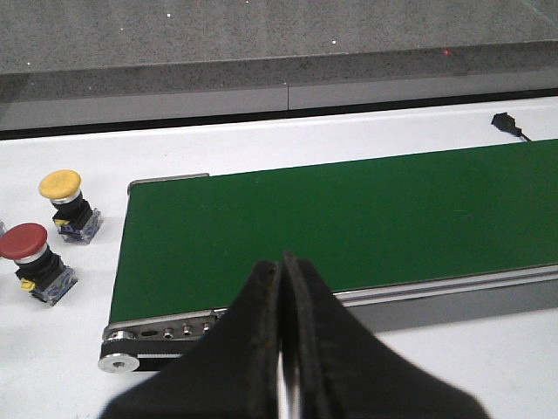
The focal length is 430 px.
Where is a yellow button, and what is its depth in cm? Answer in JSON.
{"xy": [61, 183], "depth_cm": 41.3}
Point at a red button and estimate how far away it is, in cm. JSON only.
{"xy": [23, 240], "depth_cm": 36.3}
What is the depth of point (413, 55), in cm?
56.6
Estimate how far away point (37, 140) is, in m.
0.59
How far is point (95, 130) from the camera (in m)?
0.60
